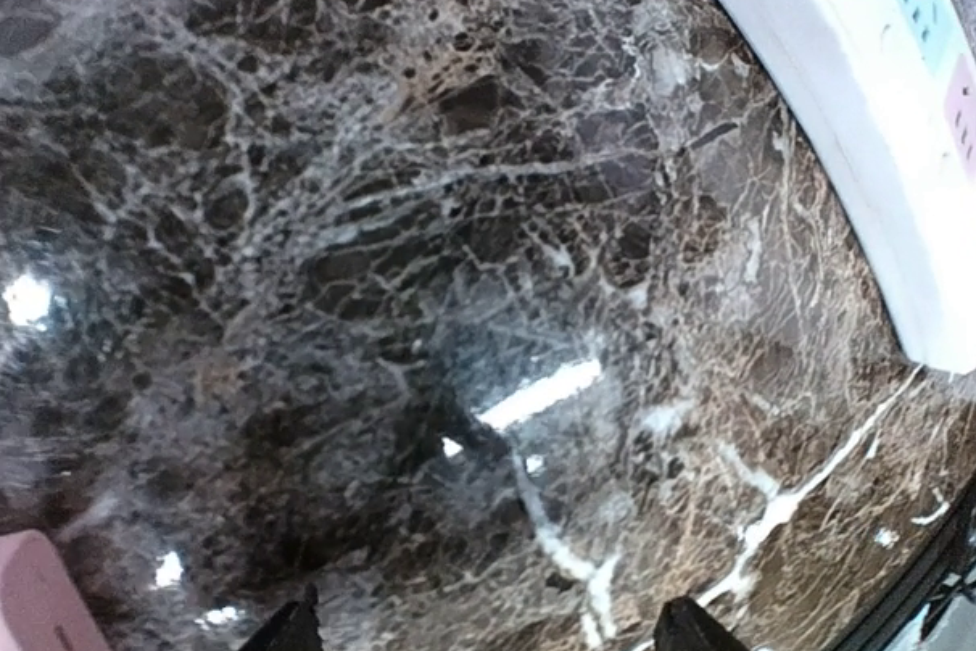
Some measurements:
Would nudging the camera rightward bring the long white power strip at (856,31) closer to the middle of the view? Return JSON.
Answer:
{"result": "yes"}
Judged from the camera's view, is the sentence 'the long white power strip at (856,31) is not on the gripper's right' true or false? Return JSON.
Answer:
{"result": "false"}
